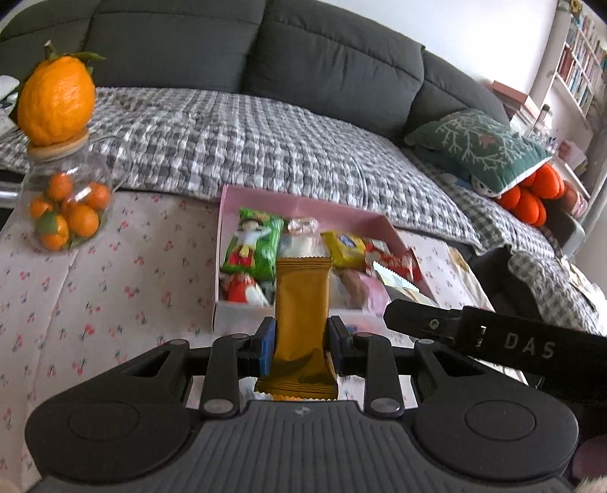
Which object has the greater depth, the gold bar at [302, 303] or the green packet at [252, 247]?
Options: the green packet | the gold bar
the green packet

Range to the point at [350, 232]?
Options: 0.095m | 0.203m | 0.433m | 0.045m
0.433m

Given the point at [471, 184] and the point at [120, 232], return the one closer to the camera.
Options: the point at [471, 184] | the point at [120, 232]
the point at [120, 232]

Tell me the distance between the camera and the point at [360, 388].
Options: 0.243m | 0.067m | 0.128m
0.243m

